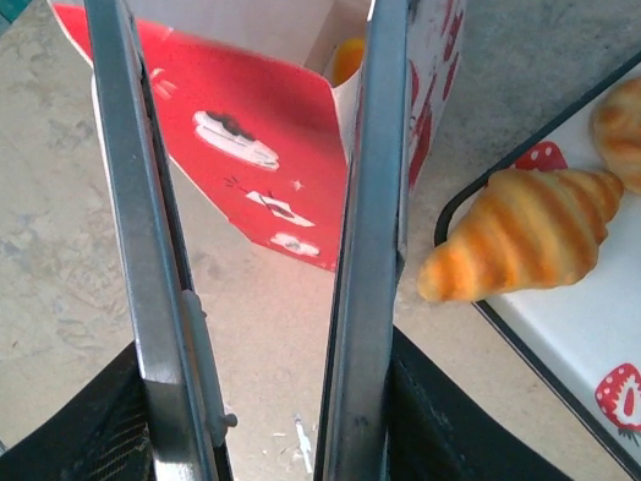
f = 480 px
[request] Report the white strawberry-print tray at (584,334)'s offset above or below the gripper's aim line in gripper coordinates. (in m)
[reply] 0.157 down
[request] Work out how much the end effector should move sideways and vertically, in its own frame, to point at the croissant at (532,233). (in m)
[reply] 0.162 right and 0.089 down
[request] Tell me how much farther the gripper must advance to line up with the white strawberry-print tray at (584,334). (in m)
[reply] 0.162
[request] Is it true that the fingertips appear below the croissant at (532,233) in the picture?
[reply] Yes
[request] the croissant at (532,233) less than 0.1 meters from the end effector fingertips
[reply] No
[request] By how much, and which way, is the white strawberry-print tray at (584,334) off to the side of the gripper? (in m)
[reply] 0.207 right
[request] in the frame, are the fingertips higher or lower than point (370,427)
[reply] Higher
